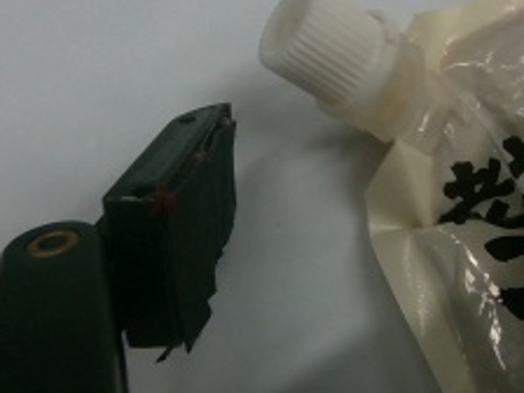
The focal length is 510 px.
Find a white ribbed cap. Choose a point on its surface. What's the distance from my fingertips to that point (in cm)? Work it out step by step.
Where the fingertips would meet: at (380, 160), depth ~ 11.4 cm
White ribbed cap: at (328, 43), depth ~ 8.4 cm
Ahead = object depth - fingertip depth = 8.4 - 11.4 = -3.0 cm
Right of the fingertips ~ -1.1 cm
Down from the fingertips ~ -2.1 cm
Distance = sqrt(ahead**2 + right**2 + down**2) = sqrt((-3.0)**2 + (-1.1)**2 + (-2.1)**2) = 3.8 cm
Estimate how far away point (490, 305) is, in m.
0.080
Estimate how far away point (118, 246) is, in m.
0.064
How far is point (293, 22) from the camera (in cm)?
8.5
